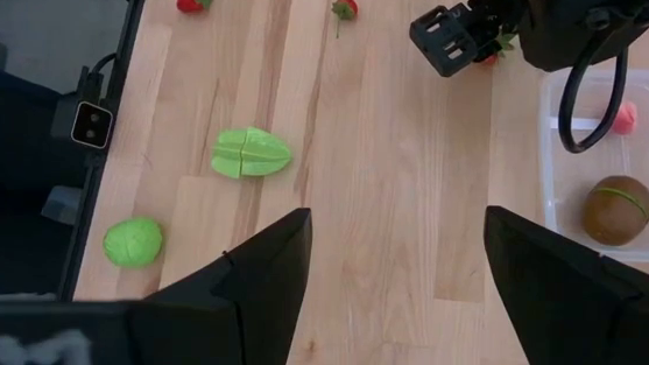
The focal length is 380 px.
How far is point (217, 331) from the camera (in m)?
0.052
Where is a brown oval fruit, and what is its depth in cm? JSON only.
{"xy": [619, 204], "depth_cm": 32.7}
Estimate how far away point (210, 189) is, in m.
0.405
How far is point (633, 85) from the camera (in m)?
0.391
